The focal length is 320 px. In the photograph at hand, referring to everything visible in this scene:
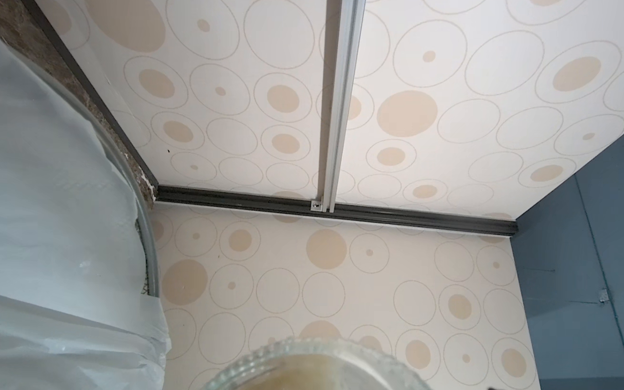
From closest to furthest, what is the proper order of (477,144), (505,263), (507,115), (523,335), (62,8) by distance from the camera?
(62,8) → (507,115) → (477,144) → (523,335) → (505,263)

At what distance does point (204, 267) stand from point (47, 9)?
512 mm

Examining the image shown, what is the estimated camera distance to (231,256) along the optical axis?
0.794 m

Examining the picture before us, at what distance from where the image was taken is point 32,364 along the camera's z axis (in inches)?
7.79

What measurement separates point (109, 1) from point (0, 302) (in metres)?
0.430

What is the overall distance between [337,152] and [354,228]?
10.82 inches

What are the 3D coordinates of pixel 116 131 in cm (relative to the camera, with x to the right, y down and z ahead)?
(-37.8, -11.2, 64.9)

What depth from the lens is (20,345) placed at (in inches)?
7.91

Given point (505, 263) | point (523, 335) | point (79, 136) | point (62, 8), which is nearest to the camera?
point (79, 136)

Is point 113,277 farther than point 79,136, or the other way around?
point 113,277

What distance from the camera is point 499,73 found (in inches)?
19.87

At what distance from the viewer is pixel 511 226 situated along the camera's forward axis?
2.789 feet

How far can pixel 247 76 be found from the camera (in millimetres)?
561

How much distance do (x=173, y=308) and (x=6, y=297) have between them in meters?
0.569

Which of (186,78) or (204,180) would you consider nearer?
(186,78)

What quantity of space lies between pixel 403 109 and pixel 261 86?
25.2 centimetres

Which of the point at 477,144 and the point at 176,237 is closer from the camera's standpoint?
the point at 477,144

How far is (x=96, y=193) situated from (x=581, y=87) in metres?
0.659

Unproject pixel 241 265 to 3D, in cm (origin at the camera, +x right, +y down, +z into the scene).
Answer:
(-17.3, 16.5, 78.6)

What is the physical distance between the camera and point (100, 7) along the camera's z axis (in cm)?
49.0

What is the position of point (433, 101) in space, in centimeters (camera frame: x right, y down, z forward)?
(21.1, -14.9, 56.2)

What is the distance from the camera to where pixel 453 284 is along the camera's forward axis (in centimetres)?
78.6

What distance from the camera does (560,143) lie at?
0.610m
